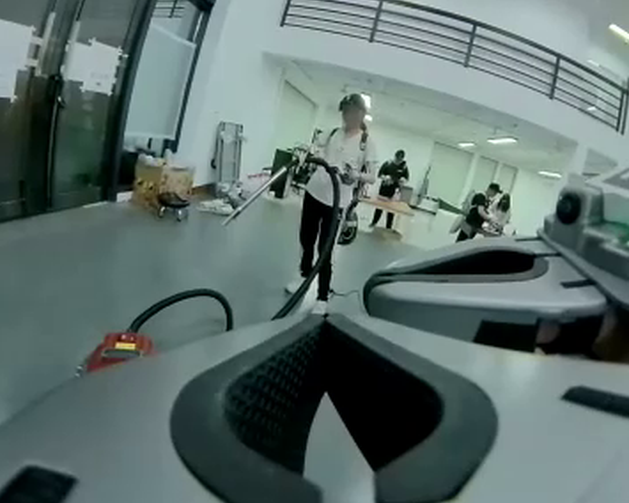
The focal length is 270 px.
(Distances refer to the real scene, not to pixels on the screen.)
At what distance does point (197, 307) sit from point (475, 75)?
466.3 centimetres

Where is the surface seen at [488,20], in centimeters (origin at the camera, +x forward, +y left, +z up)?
(274.3, -281.1, 352.0)

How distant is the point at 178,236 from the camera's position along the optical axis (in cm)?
241.5

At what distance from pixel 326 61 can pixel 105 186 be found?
3.506 m

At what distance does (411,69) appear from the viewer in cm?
327.5

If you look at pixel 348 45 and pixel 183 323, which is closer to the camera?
pixel 183 323

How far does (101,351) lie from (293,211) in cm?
372.1

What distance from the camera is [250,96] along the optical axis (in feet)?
12.705

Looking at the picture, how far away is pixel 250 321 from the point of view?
1743 millimetres

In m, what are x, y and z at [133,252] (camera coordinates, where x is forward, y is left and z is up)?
(1.945, 1.435, -0.060)

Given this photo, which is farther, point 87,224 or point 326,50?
point 326,50

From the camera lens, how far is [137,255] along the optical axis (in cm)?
192.8

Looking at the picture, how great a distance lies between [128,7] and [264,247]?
9.037ft

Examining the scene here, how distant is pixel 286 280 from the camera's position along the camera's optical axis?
2.334 m

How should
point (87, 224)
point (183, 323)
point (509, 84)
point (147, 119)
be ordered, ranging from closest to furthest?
1. point (183, 323)
2. point (87, 224)
3. point (147, 119)
4. point (509, 84)

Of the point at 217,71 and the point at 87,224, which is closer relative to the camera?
the point at 87,224

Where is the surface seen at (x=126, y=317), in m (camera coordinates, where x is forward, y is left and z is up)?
(1.393, 1.064, -0.422)

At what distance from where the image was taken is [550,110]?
10.116ft

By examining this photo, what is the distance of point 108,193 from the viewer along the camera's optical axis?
95.82 inches

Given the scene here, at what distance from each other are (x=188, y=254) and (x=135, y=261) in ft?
1.485

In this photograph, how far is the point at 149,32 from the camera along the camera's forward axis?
1.922 meters

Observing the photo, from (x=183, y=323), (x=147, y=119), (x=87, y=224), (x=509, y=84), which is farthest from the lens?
(x=509, y=84)

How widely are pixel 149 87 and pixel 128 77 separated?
38.6 centimetres
